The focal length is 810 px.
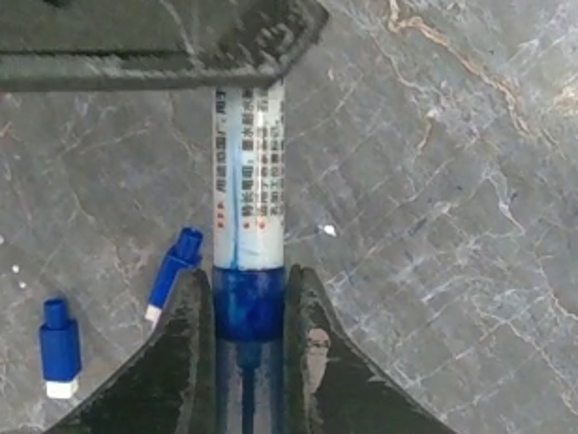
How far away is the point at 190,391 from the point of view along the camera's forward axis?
91 mm

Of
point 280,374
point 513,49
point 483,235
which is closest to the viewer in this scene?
point 280,374

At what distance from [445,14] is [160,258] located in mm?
143

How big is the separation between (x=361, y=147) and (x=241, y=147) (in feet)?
0.59

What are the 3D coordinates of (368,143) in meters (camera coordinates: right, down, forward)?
(0.029, -0.027, 0.298)

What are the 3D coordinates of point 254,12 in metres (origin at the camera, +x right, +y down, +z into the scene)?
(-0.005, -0.027, 0.108)

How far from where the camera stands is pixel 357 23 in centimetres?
28.6

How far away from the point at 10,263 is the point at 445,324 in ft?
0.58

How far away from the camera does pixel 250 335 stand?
110mm

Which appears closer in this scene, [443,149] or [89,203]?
[443,149]

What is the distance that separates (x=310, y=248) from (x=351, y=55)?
0.07 meters

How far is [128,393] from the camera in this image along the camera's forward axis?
9.1 cm

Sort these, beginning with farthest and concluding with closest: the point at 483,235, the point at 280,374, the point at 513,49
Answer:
the point at 483,235
the point at 513,49
the point at 280,374

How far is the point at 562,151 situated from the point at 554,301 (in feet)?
0.19

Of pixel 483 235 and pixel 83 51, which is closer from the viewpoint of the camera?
pixel 83 51

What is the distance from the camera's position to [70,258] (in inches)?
12.97

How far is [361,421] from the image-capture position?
0.08 meters

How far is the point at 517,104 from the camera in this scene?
0.938ft

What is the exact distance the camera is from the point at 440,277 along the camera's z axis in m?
0.31

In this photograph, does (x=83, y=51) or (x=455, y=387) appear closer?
(x=83, y=51)

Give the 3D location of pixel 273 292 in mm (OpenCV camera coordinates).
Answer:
(-3, 12, 126)

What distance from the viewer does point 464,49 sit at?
11.14 inches

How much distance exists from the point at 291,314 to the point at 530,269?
0.21m
